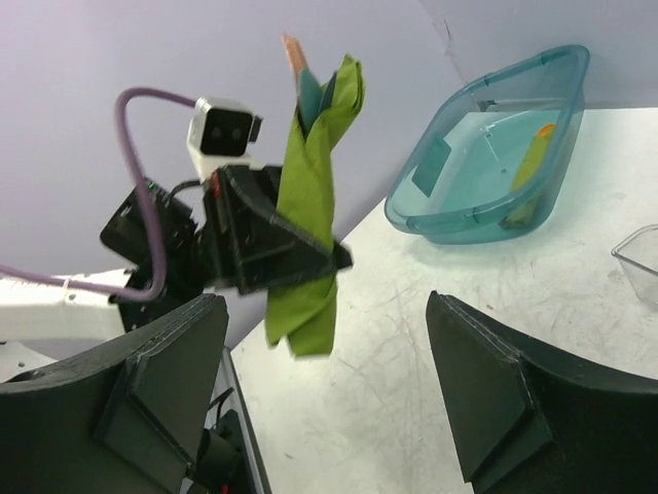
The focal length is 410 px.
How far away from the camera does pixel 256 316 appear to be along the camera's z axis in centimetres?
83.8

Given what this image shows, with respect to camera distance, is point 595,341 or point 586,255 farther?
point 586,255

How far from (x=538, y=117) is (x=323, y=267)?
0.593 m

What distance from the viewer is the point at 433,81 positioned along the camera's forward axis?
32.75 inches

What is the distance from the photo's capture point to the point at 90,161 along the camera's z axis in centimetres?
64.7

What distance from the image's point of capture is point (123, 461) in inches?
2.99

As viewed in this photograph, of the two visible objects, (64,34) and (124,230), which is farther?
(64,34)

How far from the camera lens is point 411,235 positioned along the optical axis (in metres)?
0.683

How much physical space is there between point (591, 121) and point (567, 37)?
13.1cm

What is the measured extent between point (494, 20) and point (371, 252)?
1.452ft

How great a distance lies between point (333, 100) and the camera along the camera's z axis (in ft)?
0.838

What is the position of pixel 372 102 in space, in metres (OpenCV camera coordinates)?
(0.090, -0.282, 0.797)

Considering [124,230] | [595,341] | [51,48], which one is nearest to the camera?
[124,230]

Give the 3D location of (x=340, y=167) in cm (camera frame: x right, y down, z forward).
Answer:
(2.8, -15.7, 81.3)

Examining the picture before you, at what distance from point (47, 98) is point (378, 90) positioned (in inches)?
22.15

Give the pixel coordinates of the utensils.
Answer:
[295, 57]

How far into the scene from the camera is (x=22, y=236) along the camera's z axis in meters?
0.642

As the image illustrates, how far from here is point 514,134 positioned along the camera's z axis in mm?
690
